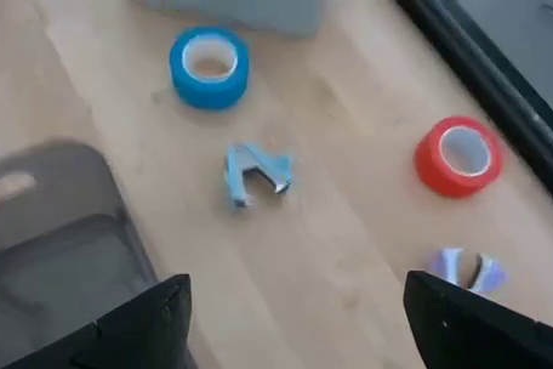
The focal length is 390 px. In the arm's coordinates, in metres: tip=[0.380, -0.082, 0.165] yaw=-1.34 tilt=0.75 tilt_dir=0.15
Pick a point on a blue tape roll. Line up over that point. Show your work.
Blue tape roll: pixel (212, 91)
Spot straight below the gripper: (257, 342)
Gap right in the image ≈ -0.037 m
Gap up in the image ≈ 0.179 m
Image right, in the arm's axes = (cos(yaw), sin(yaw)) = (cos(-1.34), sin(-1.34)) = (0.229, -0.973)
Image up, in the arm's axes = (-sin(yaw), cos(yaw)) = (0.973, 0.229)
Move = gap right * image right + gap up * image up = -0.037 * (0.229, -0.973) + 0.179 * (0.973, 0.229) = (0.166, 0.077) m
Target = tip + move = (0.380, -0.082) + (0.166, 0.077) = (0.546, -0.005) m
Length of the move = sqrt(0.166^2 + 0.077^2) = 0.183 m
Lined up already (within 0.02 m)? 0.183 >= 0.02, so no
